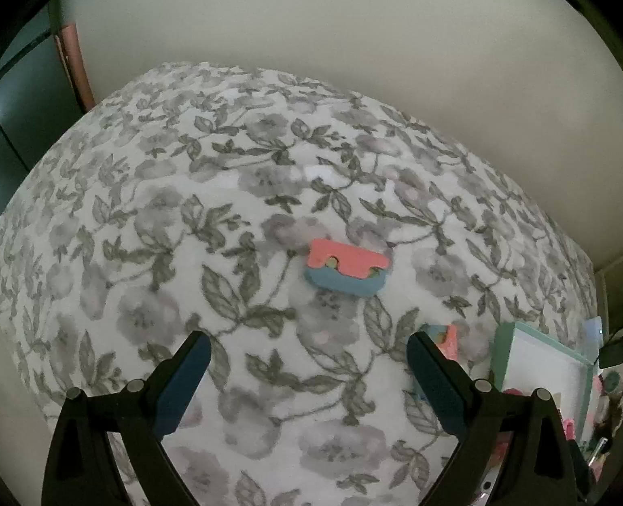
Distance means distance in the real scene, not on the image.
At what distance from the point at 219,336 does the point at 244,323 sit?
0.078 ft

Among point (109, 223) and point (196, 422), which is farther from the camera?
point (109, 223)

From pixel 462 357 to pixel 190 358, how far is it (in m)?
0.234

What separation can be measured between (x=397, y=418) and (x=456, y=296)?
0.136m

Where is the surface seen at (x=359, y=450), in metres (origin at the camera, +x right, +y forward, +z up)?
(0.040, 0.152, -0.160)

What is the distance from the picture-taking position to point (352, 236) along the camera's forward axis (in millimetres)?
241

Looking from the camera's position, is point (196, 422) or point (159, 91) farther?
point (159, 91)

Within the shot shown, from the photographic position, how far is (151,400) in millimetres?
57

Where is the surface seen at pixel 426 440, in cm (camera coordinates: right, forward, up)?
(10.5, 15.7, -16.6)

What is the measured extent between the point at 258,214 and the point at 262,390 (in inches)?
6.37

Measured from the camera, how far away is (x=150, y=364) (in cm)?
16.3

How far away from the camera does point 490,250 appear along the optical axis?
0.823 ft

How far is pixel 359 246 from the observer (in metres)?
0.237

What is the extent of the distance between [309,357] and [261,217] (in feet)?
0.456

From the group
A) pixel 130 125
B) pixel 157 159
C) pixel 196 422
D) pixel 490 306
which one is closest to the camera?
pixel 196 422

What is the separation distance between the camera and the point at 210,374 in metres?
0.170

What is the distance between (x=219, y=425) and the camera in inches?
5.94

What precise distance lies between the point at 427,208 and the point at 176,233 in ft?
0.904

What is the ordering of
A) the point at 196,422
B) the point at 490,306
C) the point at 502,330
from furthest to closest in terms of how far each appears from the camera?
the point at 490,306, the point at 502,330, the point at 196,422

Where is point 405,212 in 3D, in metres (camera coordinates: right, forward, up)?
(0.105, 0.261, 0.046)

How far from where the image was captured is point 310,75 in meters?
0.406

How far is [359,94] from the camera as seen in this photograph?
1.258 ft
